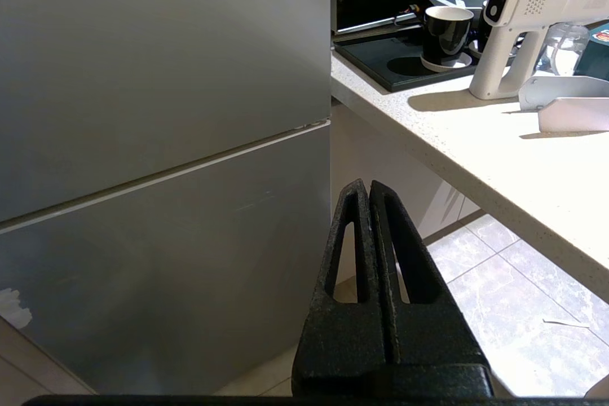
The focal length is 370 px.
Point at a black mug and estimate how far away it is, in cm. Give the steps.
Position in the image: (446, 20)
Edges: (424, 35), (467, 36)
Size in the image = √((467 - 424)² + (36 - 35)²) = 43 px
Actual size ≈ 8.2 cm
Distance from the camera = focal length · actual size / size in the image = 370 · 8.2 / 43 = 70.6 cm
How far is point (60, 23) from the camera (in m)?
0.41
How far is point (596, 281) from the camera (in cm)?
39.6
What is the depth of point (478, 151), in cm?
54.5
